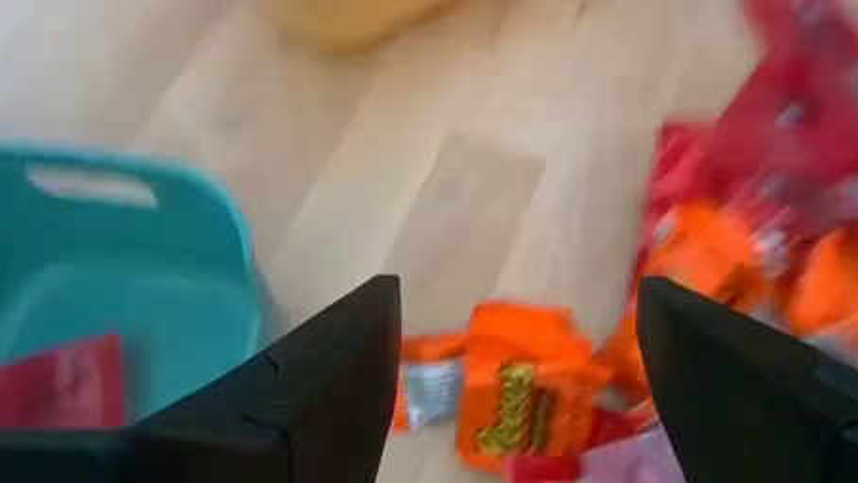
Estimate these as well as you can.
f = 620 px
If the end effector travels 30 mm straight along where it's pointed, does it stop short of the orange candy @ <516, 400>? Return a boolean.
True
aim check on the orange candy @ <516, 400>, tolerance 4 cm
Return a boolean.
False
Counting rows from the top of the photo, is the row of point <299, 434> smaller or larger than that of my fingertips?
Larger
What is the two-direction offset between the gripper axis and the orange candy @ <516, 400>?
Right 4 mm; down 81 mm
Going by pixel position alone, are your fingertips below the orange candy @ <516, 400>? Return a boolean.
False
